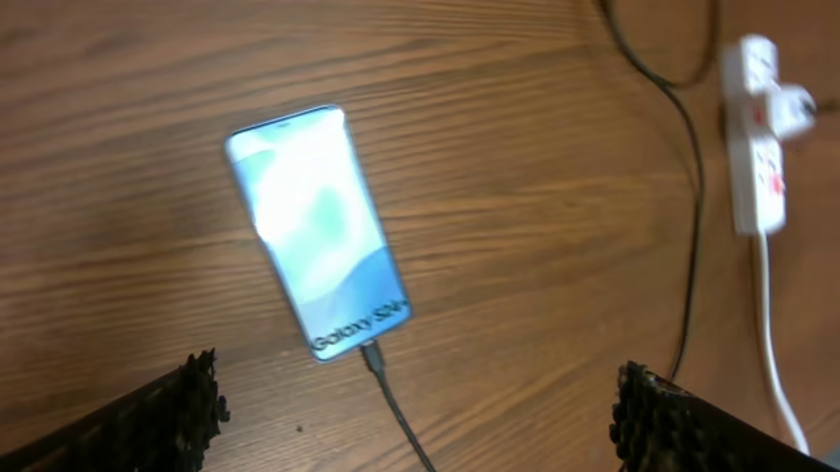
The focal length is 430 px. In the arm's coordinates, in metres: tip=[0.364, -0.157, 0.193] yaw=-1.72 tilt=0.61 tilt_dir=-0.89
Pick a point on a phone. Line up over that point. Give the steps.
Phone: at (290, 152)
Where the gripper would land: (288, 282)
Gap right in the picture ≈ 0.000 m
Gap up in the picture ≈ 0.082 m
Picture right, in the arm's axes = (cos(yaw), sin(yaw)) = (cos(-1.72), sin(-1.72)) = (-0.149, -0.989)
Picture up, in the arm's axes = (-sin(yaw), cos(yaw)) = (0.989, -0.149)
Move = gap right × picture right + gap up × picture up = 0.000 × (-0.149, -0.989) + 0.082 × (0.989, -0.149) = (0.081, -0.012) m
Target = tip + move = (0.364, -0.157) + (0.081, -0.012) = (0.445, -0.169) m
Length of the move = √(0.081² + (-0.012)²) = 0.082 m
Lined up before moving (within 0.02 m)? 0.082 ≥ 0.02, so no
